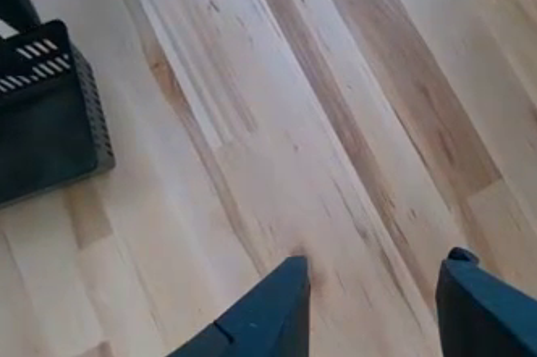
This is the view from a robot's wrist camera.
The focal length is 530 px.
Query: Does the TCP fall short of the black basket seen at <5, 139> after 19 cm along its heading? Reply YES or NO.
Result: YES
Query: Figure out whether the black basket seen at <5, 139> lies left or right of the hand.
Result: That's left.
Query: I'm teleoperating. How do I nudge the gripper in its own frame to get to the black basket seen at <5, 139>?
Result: It's 26.5 cm left, 5.4 cm down and 30.3 cm forward in the gripper's frame.
